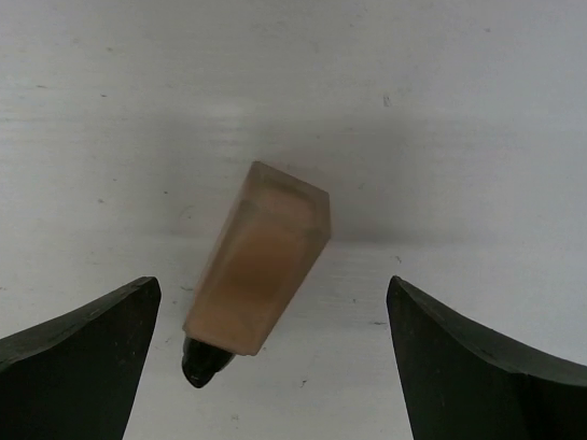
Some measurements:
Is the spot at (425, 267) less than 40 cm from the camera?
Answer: yes
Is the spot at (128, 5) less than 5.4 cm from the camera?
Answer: no
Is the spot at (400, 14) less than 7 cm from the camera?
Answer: no
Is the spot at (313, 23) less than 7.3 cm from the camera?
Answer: no
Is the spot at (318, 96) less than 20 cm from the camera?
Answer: yes
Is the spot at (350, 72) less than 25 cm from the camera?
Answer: yes
